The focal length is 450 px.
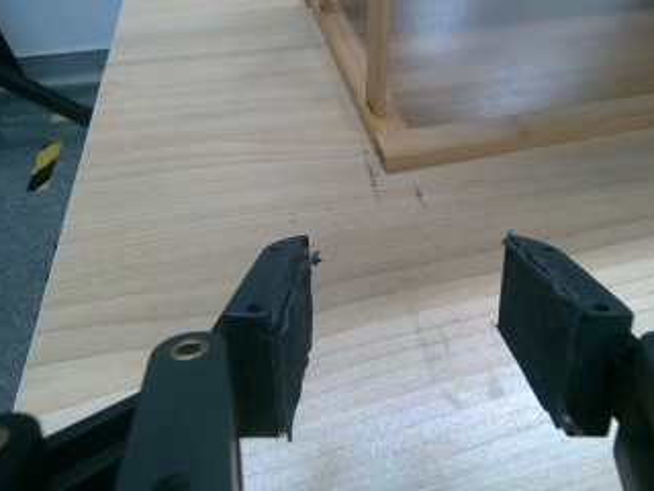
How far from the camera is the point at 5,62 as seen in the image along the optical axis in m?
1.228

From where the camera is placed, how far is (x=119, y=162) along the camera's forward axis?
0.809 ft

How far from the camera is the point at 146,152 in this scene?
9.89 inches

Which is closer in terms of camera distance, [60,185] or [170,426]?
[170,426]

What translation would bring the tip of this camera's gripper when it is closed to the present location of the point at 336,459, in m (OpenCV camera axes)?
(-0.015, 0.063, 0.033)

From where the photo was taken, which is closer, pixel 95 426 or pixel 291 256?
pixel 95 426

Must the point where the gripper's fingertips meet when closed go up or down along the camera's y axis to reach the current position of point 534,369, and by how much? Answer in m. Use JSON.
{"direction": "down", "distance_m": 0.017}

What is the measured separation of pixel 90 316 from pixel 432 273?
0.465 feet

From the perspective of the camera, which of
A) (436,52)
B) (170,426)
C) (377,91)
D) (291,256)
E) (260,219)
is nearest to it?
(170,426)

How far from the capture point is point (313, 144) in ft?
0.820

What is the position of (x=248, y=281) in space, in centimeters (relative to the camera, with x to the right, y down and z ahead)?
(-1.5, 0.7, 8.8)

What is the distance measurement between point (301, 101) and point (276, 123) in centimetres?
2.7

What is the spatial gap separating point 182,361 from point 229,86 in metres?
0.254

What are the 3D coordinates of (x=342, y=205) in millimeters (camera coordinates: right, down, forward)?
(8, -20, 218)

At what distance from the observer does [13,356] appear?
0.861 m

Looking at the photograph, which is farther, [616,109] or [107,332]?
[616,109]

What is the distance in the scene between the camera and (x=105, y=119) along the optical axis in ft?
0.892

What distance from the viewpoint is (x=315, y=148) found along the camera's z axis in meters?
0.247

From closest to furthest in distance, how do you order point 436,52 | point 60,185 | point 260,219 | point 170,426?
point 170,426
point 260,219
point 436,52
point 60,185

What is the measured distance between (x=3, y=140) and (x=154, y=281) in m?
1.383

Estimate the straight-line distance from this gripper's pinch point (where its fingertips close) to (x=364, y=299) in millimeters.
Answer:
73

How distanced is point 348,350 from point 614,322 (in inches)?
4.39

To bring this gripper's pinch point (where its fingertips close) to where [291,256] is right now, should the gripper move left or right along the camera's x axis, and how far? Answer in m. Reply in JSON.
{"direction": "left", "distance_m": 0.026}

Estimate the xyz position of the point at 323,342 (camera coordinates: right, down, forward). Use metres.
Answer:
(-0.001, 0.037, 0.172)

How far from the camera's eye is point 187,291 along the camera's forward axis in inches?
7.52

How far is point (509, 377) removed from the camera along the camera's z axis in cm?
15.9

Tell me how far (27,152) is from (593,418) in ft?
4.795
